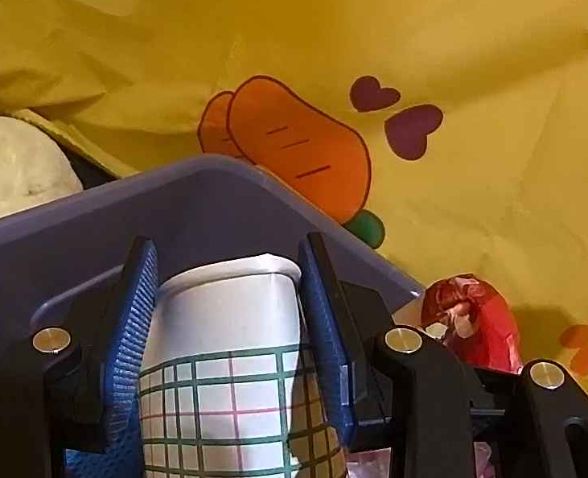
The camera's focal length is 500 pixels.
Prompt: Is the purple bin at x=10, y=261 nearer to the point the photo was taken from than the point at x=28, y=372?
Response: No

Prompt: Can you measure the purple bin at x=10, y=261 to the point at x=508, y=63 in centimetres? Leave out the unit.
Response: 32

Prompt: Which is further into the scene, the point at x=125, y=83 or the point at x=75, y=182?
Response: point at x=125, y=83

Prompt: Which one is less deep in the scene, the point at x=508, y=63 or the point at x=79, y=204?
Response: point at x=79, y=204

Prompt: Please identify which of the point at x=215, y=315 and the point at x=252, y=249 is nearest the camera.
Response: point at x=215, y=315

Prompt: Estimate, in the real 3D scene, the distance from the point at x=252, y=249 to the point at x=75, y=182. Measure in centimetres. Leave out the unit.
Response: 13

